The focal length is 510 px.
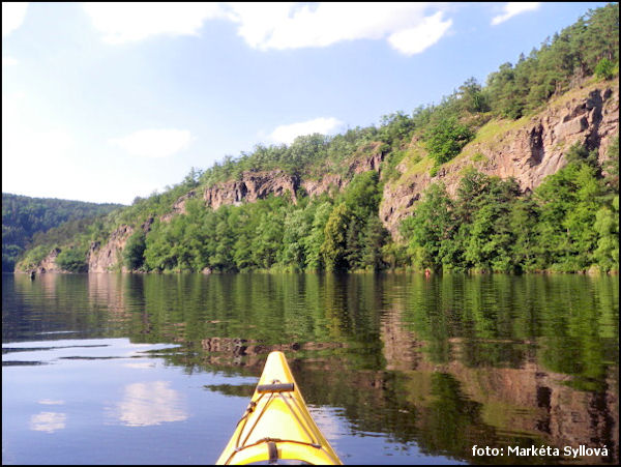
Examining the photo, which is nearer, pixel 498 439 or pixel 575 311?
pixel 498 439

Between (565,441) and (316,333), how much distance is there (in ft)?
45.4

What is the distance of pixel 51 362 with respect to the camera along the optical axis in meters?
18.2

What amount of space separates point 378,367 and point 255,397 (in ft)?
18.9

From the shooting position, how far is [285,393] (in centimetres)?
1071

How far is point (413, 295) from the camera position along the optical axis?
42688 millimetres

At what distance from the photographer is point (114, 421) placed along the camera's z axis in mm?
11508

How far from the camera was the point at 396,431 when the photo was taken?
33.4 feet

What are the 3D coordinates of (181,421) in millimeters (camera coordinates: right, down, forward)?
(-2828, 4134, 11250)

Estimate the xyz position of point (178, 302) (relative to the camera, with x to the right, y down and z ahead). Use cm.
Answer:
(-1075, 565, 4175)

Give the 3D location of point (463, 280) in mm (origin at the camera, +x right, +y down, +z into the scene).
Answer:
(20453, 6240, 68688)

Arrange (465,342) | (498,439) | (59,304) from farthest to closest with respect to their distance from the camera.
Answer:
(59,304)
(465,342)
(498,439)

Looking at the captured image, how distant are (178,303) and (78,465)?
32.2 meters

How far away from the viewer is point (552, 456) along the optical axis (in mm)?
8883

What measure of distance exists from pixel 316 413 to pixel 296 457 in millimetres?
3169

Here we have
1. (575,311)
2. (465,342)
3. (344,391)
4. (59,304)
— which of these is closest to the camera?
(344,391)

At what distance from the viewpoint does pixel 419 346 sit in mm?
18781

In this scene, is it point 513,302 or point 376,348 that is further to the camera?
point 513,302

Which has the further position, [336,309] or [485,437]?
[336,309]

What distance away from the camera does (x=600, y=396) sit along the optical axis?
11812 mm

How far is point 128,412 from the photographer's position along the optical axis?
39.9 feet

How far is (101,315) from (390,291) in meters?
26.2

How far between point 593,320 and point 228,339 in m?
16.7
